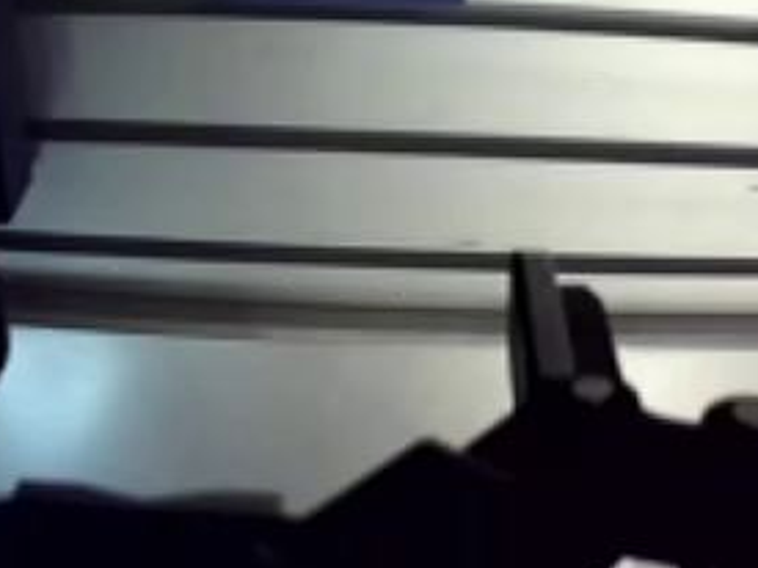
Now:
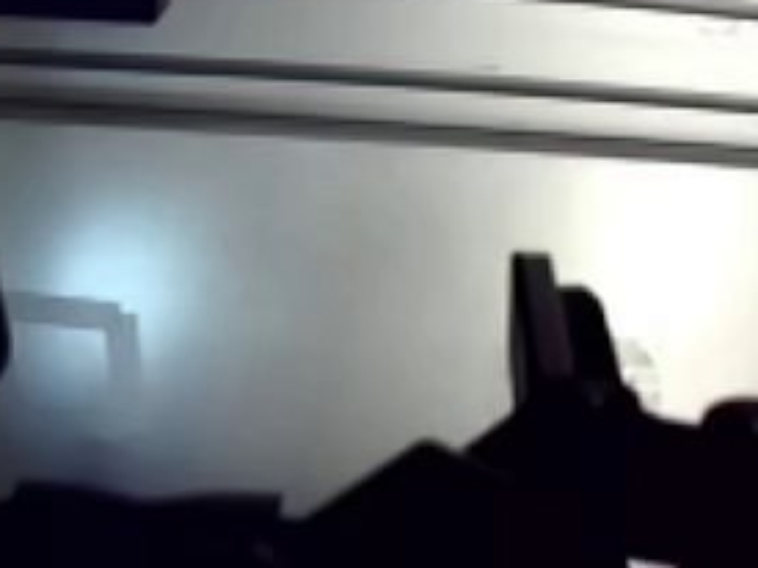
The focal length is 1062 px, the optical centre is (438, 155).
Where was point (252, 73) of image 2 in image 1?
[152, 249]
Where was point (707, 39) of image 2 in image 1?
[754, 197]
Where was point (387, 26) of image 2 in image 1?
[324, 196]
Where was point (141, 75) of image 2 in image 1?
[16, 254]
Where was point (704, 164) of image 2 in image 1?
[740, 341]
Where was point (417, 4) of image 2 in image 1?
[364, 169]
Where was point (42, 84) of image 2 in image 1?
out of view
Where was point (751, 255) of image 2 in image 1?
out of view
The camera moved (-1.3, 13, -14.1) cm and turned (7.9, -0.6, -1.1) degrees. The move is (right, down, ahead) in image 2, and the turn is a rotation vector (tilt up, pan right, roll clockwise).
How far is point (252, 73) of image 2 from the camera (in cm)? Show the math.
Match in image 1: (152, 249)
Lens distortion: too large to triangulate
Depth ≈ 52.9 cm
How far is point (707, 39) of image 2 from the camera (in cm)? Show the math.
Match in image 1: (754, 197)
Lens distortion: too large to triangulate
Depth ≈ 52.3 cm
